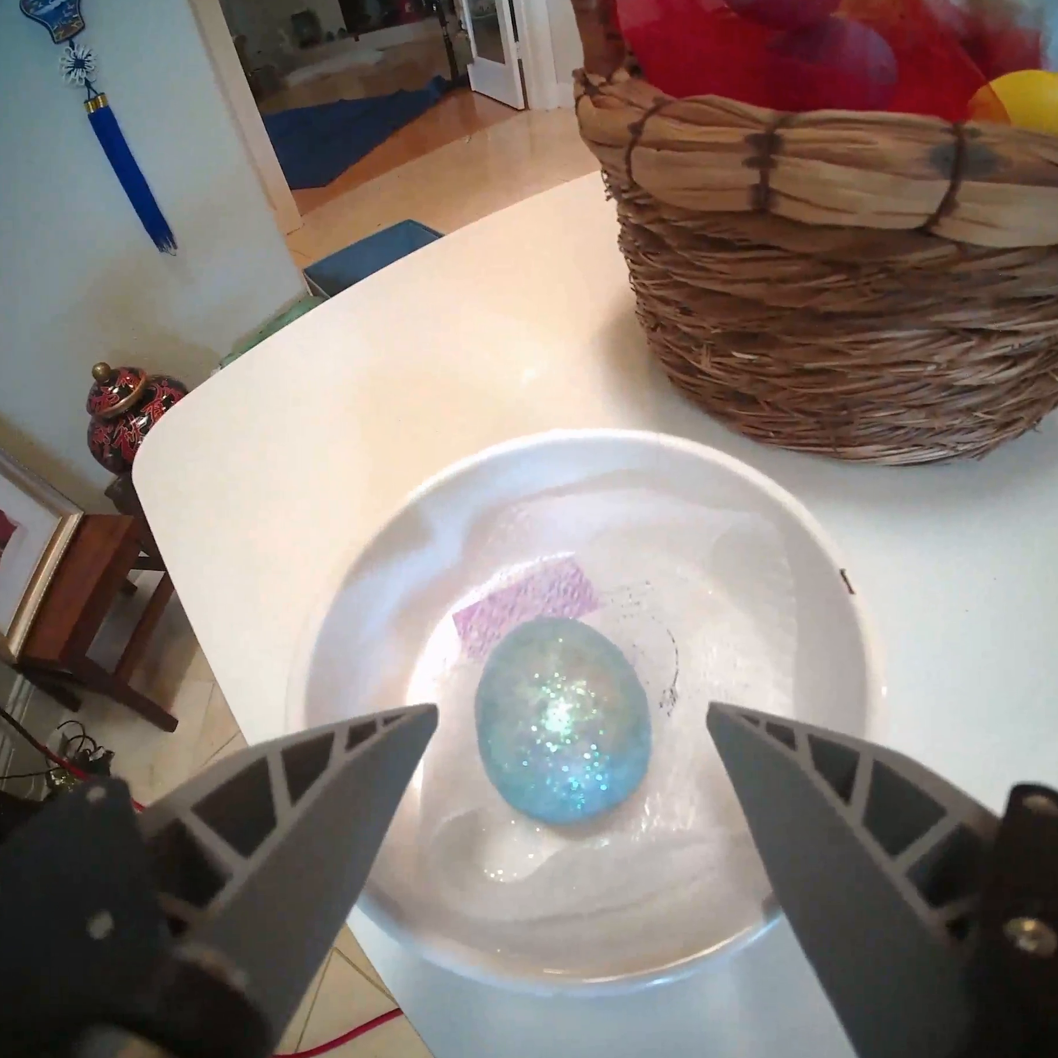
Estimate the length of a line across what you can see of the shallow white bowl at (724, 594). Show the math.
True size ≈ 13.4 cm
Edge pixels: (487, 449), (695, 964)
Size in the image = √((695 - 487)² + (964 - 449)²) = 555 px
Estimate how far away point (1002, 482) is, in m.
0.204
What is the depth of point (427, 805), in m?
0.149
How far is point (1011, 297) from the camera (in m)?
0.137
